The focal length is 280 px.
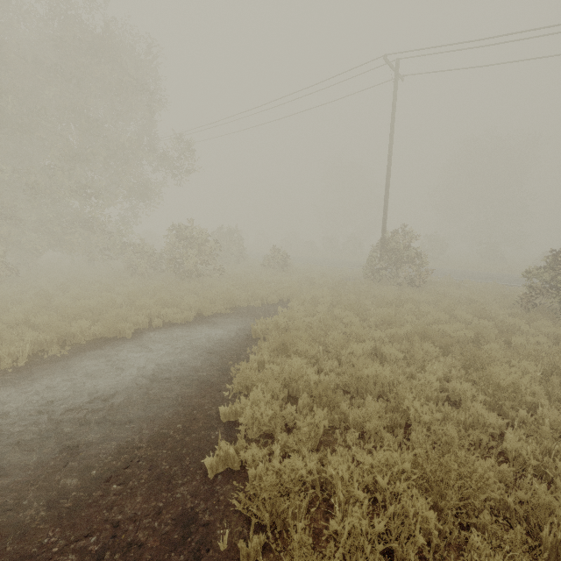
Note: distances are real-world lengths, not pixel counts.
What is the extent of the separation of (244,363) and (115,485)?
2762mm

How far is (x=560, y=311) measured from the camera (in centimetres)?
1113

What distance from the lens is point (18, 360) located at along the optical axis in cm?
648

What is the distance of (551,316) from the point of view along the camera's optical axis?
33.0ft

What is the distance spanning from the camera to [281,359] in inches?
256

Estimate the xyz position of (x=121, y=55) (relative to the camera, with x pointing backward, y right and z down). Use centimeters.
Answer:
(-1496, -849, -1199)

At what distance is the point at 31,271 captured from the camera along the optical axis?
1562cm

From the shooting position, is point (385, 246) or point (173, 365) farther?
point (385, 246)

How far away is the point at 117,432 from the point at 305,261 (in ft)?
80.4

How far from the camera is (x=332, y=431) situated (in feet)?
15.2

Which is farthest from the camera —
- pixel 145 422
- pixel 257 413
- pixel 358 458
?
pixel 145 422

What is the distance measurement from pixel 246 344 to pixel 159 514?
16.5 feet

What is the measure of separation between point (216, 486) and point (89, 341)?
637 cm

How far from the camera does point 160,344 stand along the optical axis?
26.2 feet

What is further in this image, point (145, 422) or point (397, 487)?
point (145, 422)

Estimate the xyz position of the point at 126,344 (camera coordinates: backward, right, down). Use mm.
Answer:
(-7875, -4319, 1809)

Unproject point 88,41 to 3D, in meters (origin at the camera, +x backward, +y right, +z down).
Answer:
(-13.96, -9.53, -11.89)

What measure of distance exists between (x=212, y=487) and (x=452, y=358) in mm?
6470

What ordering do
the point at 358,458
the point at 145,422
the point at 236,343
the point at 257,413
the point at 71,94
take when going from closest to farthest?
the point at 358,458 < the point at 257,413 < the point at 145,422 < the point at 236,343 < the point at 71,94

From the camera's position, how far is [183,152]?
17.9m

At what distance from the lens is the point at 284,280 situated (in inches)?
654

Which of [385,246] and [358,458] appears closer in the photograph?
[358,458]
